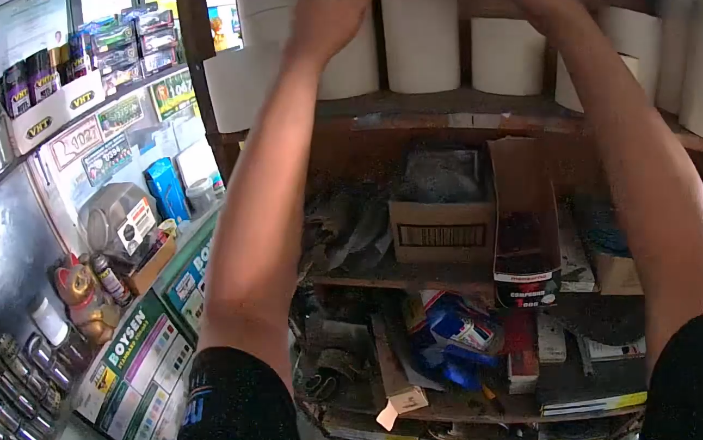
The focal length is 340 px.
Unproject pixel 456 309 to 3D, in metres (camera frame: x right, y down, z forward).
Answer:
(0.174, 0.152, 0.529)

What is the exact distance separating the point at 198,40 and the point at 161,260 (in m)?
0.850

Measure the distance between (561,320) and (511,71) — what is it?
0.441 meters

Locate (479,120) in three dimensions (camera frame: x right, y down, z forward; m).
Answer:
(0.126, -0.103, 0.309)

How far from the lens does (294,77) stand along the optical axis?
0.259 m

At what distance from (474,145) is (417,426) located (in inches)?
22.35

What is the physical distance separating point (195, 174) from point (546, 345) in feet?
4.234

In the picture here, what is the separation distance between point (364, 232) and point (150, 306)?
0.942 m

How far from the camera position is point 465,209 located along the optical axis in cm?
44.5

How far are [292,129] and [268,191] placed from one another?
0.055m

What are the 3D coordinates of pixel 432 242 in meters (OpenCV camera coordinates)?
(0.115, 0.032, 0.469)

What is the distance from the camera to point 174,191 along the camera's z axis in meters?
1.124

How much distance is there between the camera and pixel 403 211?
460mm

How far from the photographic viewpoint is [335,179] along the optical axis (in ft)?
1.838

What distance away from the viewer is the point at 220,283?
27.2cm

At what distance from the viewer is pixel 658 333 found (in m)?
0.154

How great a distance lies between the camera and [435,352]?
1.684 feet

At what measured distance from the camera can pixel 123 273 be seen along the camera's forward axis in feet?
2.727
